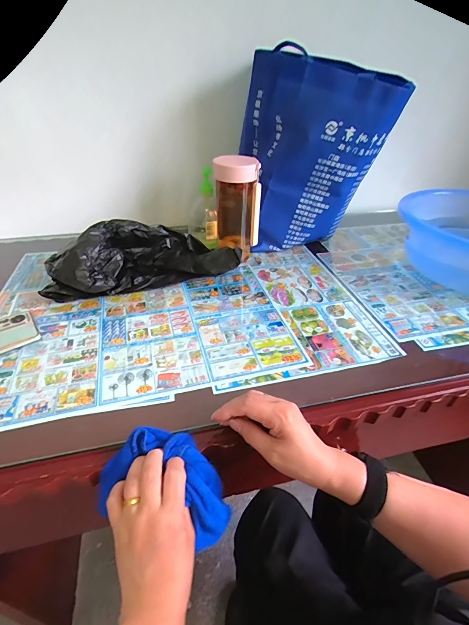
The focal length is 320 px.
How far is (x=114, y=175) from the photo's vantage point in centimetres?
77.2

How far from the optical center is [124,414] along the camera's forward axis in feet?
1.284

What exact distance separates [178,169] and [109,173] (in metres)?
0.170

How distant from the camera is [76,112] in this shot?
0.682 metres

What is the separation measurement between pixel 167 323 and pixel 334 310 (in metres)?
0.287

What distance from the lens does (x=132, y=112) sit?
0.681 m

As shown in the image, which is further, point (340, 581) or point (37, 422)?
point (340, 581)

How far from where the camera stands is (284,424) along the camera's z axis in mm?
322

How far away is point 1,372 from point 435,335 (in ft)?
2.116

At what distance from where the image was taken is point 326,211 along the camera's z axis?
64.8cm

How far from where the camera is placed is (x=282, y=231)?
0.677 m

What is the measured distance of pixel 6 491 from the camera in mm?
323

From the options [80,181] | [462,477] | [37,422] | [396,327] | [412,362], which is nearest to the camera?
[37,422]

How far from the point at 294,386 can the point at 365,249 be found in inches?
17.56

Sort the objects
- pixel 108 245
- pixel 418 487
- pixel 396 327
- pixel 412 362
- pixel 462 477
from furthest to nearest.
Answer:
pixel 462 477 → pixel 108 245 → pixel 396 327 → pixel 412 362 → pixel 418 487

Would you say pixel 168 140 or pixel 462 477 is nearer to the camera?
pixel 168 140

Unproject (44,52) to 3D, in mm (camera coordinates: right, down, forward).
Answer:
(-361, -495, 607)

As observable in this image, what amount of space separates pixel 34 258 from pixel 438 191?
887mm

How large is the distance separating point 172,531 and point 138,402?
157 mm

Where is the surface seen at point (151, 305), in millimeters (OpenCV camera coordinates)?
(-146, -13, 560)

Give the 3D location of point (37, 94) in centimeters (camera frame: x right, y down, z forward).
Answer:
(-40.1, -44.4, 65.1)

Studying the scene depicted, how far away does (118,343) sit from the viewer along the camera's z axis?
0.483m

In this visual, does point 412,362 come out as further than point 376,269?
No
